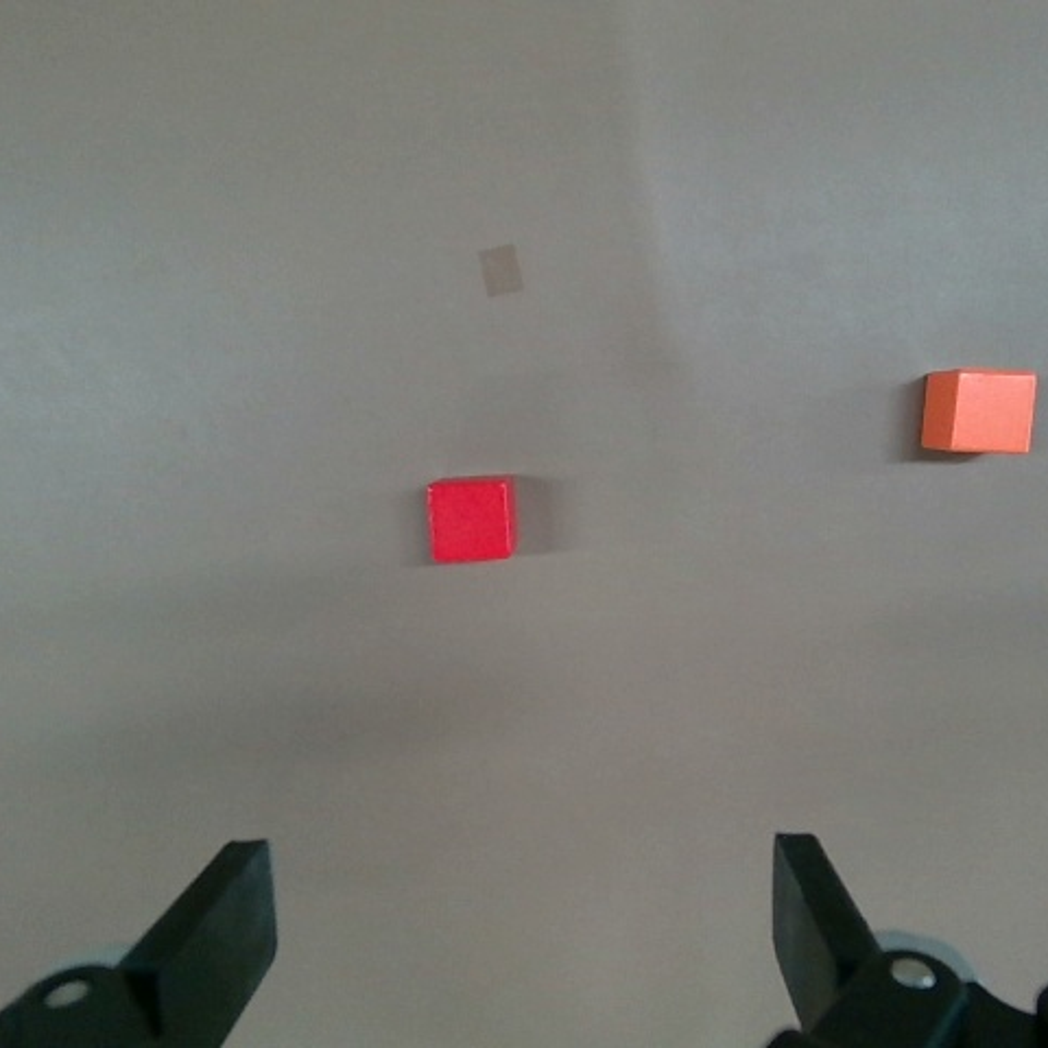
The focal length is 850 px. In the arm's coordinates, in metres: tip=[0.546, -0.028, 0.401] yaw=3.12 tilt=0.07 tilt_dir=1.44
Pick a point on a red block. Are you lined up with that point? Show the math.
Red block: at (470, 507)
Spot straight below the gripper: (571, 530)
Error right in the image ≈ -0.060 m
Error up in the image ≈ 0.023 m
Image right, in the arm's axes = (cos(yaw), sin(yaw)) = (cos(3.12), sin(3.12)) = (-1.000, 0.022)
Image up, in the arm's axes = (-sin(yaw), cos(yaw)) = (-0.022, -1.000)
Move = error right × image right + error up × image up = -0.060 × (-1.000, 0.022) + 0.023 × (-0.022, -1.000) = (0.059, -0.024) m
Target = tip + move = (0.546, -0.028) + (0.059, -0.024) = (0.605, -0.052) m
Distance to move = √(0.059² + (-0.024)²) = 0.064 m
Lined up (within 0.02 m)? 0.064 ≥ 0.02, so no
